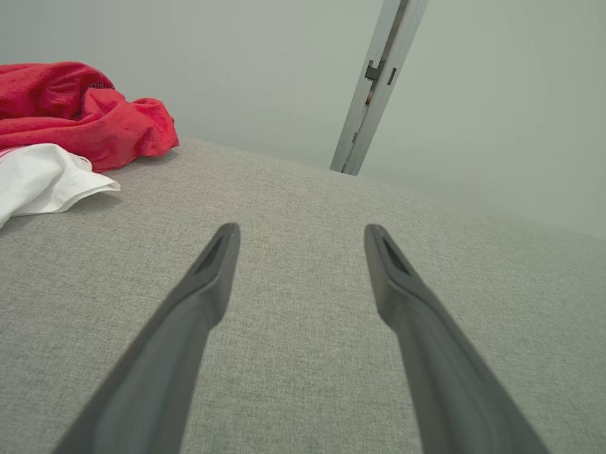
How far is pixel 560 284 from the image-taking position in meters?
0.350

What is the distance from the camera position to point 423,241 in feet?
1.122

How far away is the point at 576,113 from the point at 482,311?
73.0 cm

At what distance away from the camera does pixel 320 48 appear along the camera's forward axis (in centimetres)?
61.1

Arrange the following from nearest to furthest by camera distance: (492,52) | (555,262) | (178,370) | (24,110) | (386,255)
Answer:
(178,370)
(386,255)
(24,110)
(555,262)
(492,52)

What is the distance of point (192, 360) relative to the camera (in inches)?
2.75

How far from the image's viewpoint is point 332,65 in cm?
63.0

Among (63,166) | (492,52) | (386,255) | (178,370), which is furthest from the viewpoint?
(492,52)

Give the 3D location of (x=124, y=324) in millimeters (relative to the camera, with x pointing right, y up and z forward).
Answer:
(-112, -61, 189)

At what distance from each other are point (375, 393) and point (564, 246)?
1.399 ft

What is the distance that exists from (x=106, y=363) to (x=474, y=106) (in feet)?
2.631

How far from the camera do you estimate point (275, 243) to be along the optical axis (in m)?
0.278

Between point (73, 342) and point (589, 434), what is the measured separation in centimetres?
34.7

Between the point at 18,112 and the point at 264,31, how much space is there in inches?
18.42

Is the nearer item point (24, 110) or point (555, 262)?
point (24, 110)

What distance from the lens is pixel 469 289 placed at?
29.6 cm

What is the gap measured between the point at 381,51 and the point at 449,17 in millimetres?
141

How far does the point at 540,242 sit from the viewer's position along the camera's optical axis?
0.437 meters

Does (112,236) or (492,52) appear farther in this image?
(492,52)

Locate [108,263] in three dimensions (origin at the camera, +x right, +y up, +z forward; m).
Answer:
(-0.142, -0.027, 0.219)

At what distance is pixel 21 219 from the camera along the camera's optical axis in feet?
0.752

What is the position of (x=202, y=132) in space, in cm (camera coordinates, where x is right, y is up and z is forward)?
(-23.4, 22.3, 70.2)

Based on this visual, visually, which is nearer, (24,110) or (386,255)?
(386,255)
